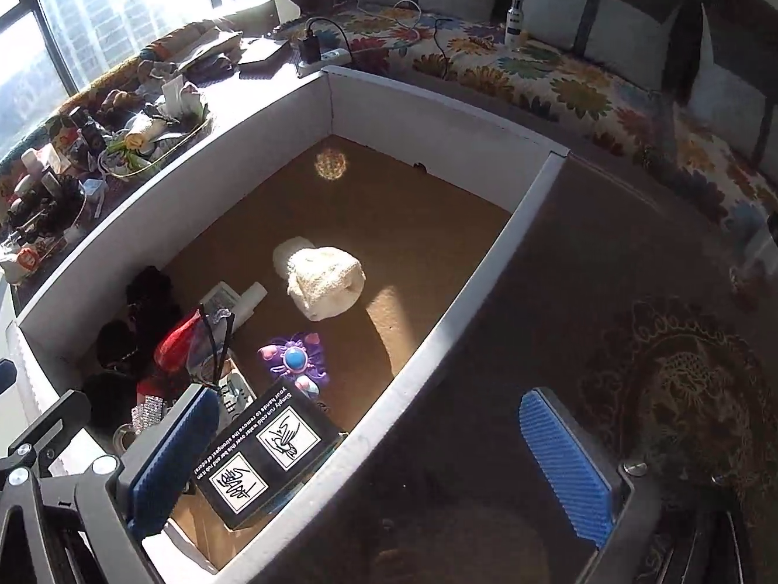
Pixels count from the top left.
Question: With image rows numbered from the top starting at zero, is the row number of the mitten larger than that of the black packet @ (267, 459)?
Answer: No.

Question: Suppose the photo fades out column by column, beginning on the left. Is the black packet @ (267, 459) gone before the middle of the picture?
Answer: Yes.

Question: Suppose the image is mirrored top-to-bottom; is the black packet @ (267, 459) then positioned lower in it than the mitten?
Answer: No.

